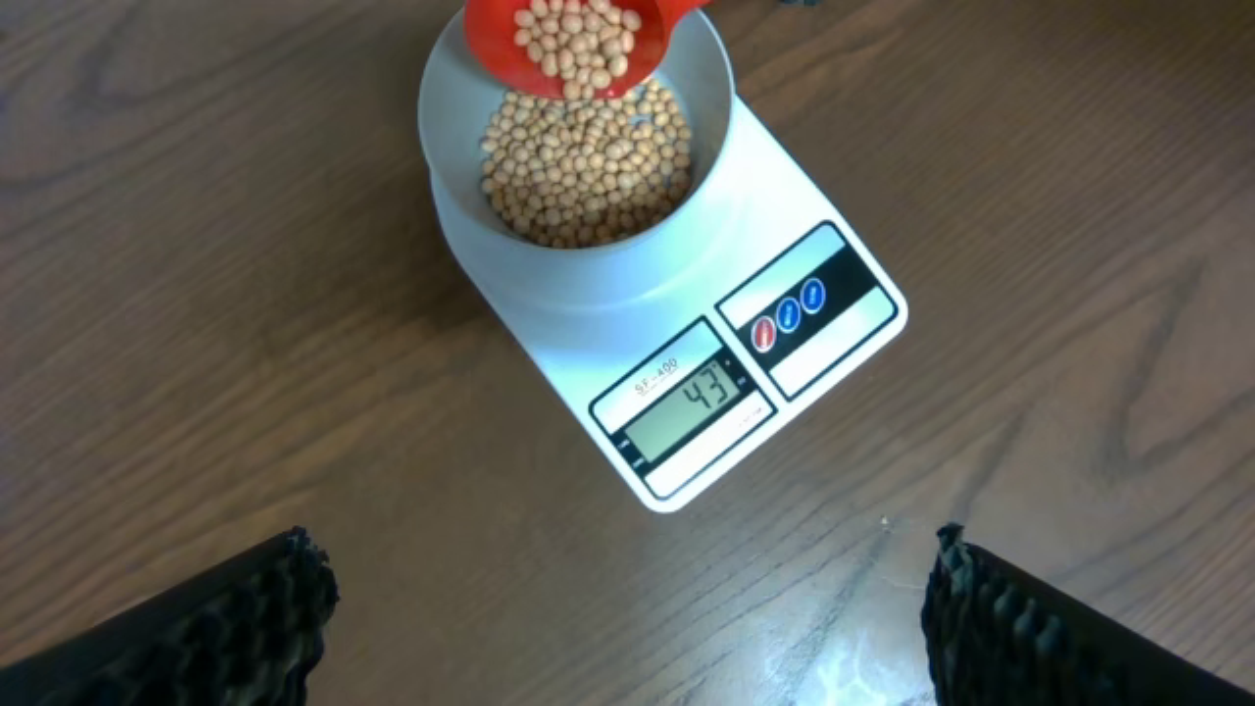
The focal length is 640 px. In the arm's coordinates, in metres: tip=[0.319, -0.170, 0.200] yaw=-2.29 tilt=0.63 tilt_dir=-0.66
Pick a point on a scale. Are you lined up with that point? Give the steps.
Scale: at (691, 326)
Going straight down, the gripper lands at: (646, 505)
Gap right in the image ~ 0.019 m
Gap up in the image ~ 0.079 m
Image right, in the arm's axes = (cos(yaw), sin(yaw)) = (cos(-2.29), sin(-2.29)) = (-0.659, -0.752)
Image up, in the arm's axes = (-sin(yaw), cos(yaw)) = (0.752, -0.659)
Move = gap right * image right + gap up * image up = 0.019 * (-0.659, -0.752) + 0.079 * (0.752, -0.659) = (0.047, -0.066) m
New position = tip + move = (0.319, -0.170) + (0.047, -0.066) = (0.366, -0.236) m
Length of the move = sqrt(0.047**2 + (-0.066)**2) = 0.081 m
Lined up (within 0.02 m)? 0.081 >= 0.02, so no
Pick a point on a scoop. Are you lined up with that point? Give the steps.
Scoop: at (499, 55)
Going straight down, the gripper lands at: (646, 505)
Gap right in the image ~ -0.049 m
Gap up in the image ~ 0.152 m
Image right, in the arm's axes = (cos(yaw), sin(yaw)) = (cos(-2.29), sin(-2.29)) = (-0.659, -0.752)
Image up, in the arm's axes = (-sin(yaw), cos(yaw)) = (0.752, -0.659)
Move = gap right * image right + gap up * image up = -0.049 * (-0.659, -0.752) + 0.152 * (0.752, -0.659) = (0.147, -0.063) m
New position = tip + move = (0.319, -0.170) + (0.147, -0.063) = (0.466, -0.233) m
Length of the move = sqrt(0.147**2 + (-0.063)**2) = 0.160 m
Lined up (within 0.02 m)? 0.160 >= 0.02, so no
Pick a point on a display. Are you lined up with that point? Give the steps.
Display: at (708, 391)
Going straight down, the gripper lands at: (646, 505)
Gap right in the image ~ 0.027 m
Gap up in the image ~ 0.051 m
Image right, in the arm's axes = (cos(yaw), sin(yaw)) = (cos(-2.29), sin(-2.29)) = (-0.659, -0.752)
Image up, in the arm's axes = (-sin(yaw), cos(yaw)) = (0.752, -0.659)
Move = gap right * image right + gap up * image up = 0.027 * (-0.659, -0.752) + 0.051 * (0.752, -0.659) = (0.021, -0.054) m
New position = tip + move = (0.319, -0.170) + (0.021, -0.054) = (0.340, -0.224) m
Length of the move = sqrt(0.021**2 + (-0.054)**2) = 0.058 m
Lined up (within 0.02 m)? 0.058 >= 0.02, so no
